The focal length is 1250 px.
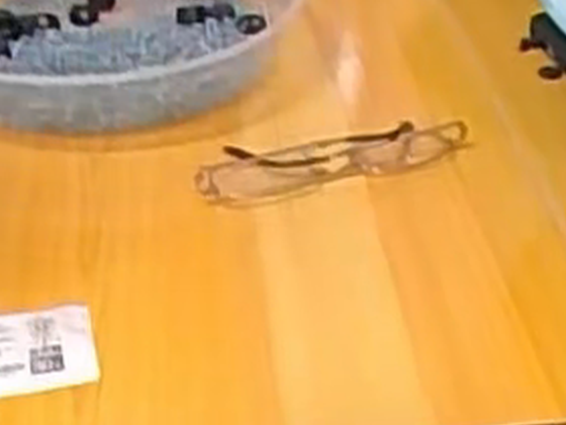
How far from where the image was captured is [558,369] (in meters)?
0.601

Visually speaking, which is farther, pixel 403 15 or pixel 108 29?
pixel 403 15

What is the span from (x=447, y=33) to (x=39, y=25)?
0.455 metres

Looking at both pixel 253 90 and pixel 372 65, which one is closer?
pixel 253 90

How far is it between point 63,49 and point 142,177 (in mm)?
110

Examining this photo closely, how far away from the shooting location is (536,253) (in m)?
0.622

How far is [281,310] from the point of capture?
2.024 ft

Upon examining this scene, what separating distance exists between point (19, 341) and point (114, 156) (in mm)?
141

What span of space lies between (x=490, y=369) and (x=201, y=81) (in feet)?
0.676

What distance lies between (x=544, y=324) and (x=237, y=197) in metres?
0.164

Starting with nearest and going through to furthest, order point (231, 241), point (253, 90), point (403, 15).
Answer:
point (231, 241), point (253, 90), point (403, 15)

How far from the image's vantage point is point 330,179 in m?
0.597

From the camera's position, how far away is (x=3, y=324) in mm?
499

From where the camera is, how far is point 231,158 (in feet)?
1.963

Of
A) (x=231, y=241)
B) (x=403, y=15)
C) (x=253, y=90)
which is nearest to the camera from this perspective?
(x=231, y=241)

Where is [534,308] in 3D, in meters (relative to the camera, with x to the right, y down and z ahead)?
(0.124, 0.047, 0.615)

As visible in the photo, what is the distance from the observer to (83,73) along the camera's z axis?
0.614 metres

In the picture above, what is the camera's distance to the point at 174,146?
2.028 ft

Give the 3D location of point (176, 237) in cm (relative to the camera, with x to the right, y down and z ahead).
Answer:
(-5.1, 1.2, 60.8)

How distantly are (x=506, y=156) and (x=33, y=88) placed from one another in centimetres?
25.2

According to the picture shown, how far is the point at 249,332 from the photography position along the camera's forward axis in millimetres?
628

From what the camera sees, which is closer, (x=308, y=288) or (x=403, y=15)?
(x=308, y=288)

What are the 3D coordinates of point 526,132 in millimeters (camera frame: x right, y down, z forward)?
(134, -44, 685)
